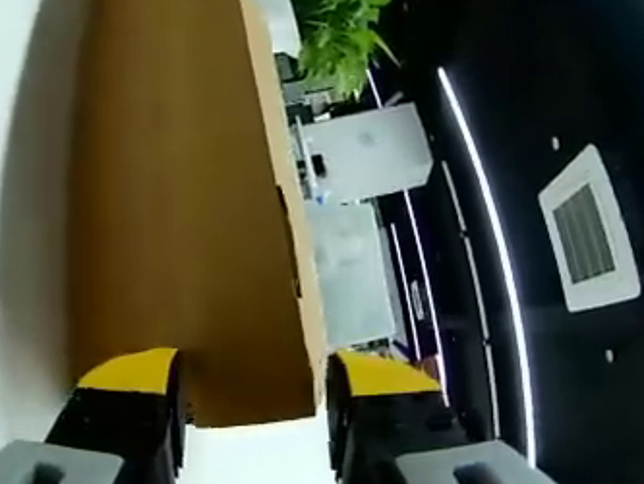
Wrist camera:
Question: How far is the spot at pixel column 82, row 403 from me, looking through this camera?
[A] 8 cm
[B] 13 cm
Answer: [A] 8 cm

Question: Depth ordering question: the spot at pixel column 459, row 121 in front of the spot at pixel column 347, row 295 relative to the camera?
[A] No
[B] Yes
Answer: [A] No

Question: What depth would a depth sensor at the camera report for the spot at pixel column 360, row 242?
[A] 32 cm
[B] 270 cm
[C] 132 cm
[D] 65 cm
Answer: [C] 132 cm

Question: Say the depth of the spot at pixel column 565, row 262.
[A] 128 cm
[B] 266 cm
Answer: [B] 266 cm

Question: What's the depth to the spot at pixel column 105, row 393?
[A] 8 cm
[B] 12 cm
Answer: [A] 8 cm

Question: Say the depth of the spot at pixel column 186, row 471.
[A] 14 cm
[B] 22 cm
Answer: [B] 22 cm

